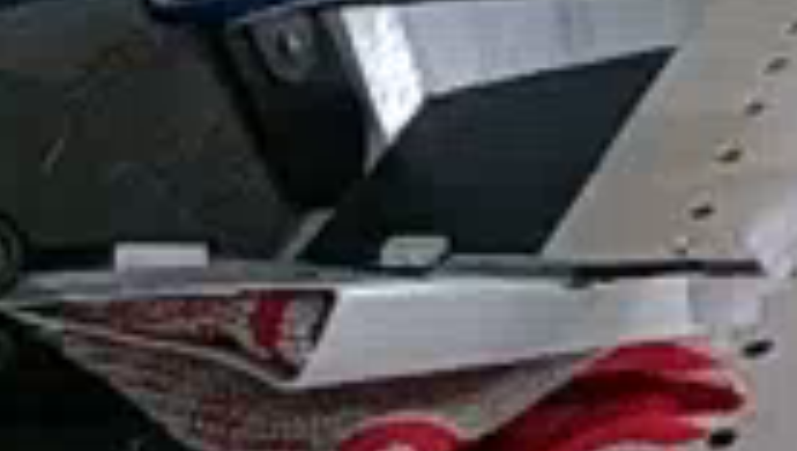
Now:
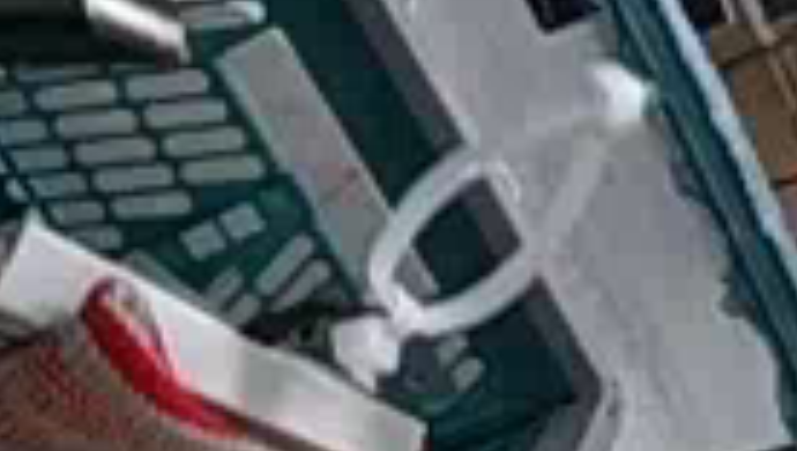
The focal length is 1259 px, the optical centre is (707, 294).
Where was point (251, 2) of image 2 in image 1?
out of view
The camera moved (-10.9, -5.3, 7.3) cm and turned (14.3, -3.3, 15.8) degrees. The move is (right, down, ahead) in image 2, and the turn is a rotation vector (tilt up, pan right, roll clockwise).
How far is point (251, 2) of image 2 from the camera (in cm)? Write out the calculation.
Same point in image 1: out of view, so can't triangulate
Depth by eye ≈ 33.3 cm
